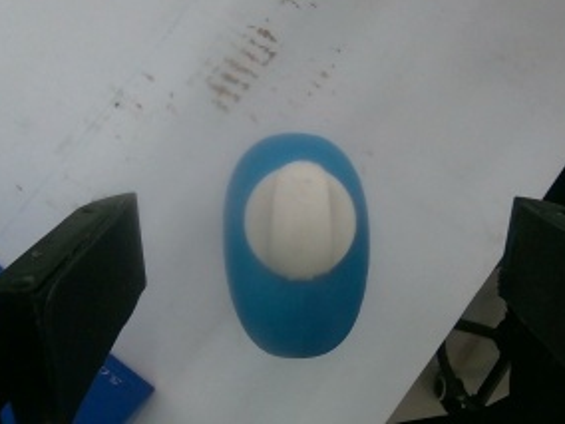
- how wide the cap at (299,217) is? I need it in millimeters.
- Edge to edge, the cap at (299,217) spans 32 millimeters.
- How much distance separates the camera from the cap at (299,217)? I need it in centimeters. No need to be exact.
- The camera is separated from the cap at (299,217) by 12 centimeters.
